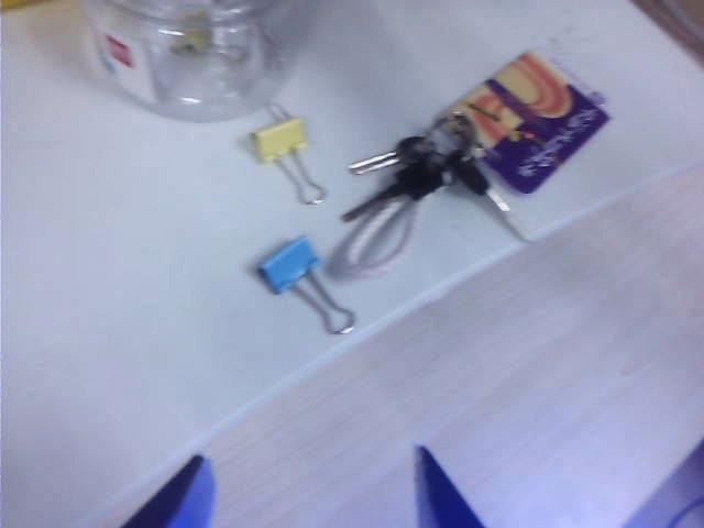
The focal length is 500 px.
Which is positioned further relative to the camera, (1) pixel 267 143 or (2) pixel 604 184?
(2) pixel 604 184

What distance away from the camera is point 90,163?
23.9 cm

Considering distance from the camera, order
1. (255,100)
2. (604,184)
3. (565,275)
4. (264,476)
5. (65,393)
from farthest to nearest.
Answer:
(565,275), (604,184), (255,100), (264,476), (65,393)

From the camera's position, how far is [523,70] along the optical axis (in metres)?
0.319

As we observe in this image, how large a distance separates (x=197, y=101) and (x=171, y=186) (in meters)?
0.048

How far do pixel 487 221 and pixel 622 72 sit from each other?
0.173 m

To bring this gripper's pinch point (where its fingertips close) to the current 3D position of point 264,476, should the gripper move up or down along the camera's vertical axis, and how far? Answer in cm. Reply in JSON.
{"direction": "down", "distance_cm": 6.7}

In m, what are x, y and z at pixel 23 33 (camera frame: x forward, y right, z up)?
(0.264, -0.179, 0.123)

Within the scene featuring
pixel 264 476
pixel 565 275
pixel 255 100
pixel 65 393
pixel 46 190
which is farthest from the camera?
pixel 565 275

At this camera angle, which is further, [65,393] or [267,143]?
[267,143]

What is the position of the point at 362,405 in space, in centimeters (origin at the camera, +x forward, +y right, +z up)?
(27.4, 0.1, -7.7)

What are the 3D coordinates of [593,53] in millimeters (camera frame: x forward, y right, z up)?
(348, 161, 147)

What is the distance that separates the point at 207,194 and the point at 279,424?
12.4 cm

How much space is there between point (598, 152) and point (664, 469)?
19.2 centimetres

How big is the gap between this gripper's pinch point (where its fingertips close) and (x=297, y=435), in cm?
17.6

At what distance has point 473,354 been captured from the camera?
0.985 ft

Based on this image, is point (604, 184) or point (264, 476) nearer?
point (264, 476)

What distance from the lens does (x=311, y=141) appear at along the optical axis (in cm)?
27.0

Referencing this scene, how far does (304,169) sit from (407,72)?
0.100 metres

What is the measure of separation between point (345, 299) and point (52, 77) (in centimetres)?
18.9

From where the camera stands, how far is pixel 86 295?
0.213m

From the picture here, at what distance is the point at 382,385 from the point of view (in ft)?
0.923

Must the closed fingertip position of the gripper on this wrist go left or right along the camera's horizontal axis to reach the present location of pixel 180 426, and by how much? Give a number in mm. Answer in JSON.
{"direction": "left", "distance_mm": 62}

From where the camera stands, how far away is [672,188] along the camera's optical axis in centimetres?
39.1

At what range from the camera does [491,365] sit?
0.299 metres

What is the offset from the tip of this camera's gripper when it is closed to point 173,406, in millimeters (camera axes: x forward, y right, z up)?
(106, -66, -19)

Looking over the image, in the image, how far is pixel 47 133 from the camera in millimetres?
242
